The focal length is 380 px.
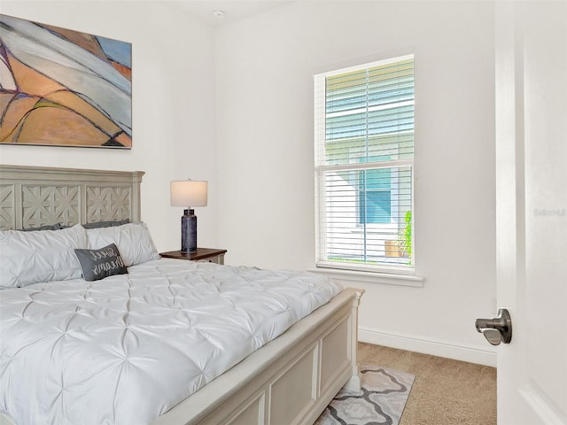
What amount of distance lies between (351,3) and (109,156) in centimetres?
245

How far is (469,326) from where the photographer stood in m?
2.83

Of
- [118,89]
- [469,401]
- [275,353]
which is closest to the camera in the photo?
[275,353]

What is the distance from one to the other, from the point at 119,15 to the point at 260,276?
266 cm

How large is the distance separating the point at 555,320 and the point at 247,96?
376 cm

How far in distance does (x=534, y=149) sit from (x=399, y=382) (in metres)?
2.29

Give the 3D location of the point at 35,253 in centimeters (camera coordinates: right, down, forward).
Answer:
(-144, 24, 224)

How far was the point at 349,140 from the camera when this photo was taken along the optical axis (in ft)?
11.1

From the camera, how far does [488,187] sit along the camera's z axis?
8.96 ft

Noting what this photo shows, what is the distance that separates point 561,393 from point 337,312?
166cm

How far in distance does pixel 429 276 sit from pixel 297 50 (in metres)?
2.35

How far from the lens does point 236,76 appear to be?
4035 mm

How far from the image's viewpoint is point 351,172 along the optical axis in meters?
3.39

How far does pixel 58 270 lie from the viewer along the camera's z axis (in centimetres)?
228

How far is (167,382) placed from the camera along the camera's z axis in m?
1.06

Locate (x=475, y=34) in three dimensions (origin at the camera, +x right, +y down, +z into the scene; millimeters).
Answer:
(1376, -1281, 2754)

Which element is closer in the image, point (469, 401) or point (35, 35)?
point (469, 401)

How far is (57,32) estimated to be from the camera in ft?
9.61

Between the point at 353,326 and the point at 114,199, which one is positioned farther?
the point at 114,199

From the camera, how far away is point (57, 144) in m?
2.94

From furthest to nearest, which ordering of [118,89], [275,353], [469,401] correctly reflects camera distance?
[118,89]
[469,401]
[275,353]

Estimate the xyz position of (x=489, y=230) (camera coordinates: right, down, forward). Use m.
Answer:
(1.47, 0.13, 2.73)
